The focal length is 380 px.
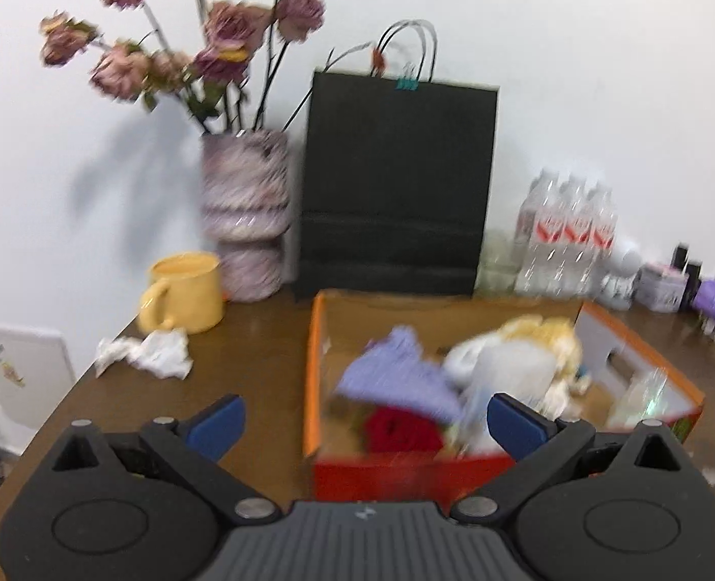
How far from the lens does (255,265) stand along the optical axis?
0.531m

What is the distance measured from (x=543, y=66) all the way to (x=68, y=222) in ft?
3.079

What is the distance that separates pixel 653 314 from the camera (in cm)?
59.4

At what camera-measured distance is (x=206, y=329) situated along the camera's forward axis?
45.5 cm

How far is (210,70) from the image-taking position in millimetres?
347

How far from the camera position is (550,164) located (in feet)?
1.954

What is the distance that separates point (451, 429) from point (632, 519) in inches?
8.53

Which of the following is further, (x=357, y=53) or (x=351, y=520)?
(x=357, y=53)

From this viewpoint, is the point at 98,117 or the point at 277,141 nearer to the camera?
the point at 277,141

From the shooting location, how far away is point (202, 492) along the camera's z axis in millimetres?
61

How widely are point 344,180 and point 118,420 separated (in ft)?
1.280

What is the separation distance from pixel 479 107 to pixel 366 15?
251 millimetres

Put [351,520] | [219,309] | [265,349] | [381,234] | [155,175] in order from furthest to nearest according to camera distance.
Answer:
[155,175] → [381,234] → [219,309] → [265,349] → [351,520]

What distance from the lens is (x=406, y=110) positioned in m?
0.464

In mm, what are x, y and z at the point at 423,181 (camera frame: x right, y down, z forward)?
(87, -147, 491)

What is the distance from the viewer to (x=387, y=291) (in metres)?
0.539

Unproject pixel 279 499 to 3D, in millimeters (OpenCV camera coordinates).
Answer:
(-56, 146, 234)

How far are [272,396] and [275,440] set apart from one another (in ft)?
0.202

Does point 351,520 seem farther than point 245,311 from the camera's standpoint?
No

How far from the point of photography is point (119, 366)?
36.2cm

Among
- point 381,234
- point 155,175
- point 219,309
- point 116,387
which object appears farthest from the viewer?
point 155,175

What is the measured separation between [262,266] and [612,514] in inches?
20.83

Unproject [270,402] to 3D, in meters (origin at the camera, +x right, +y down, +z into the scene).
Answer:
(-0.081, 0.103, 0.337)
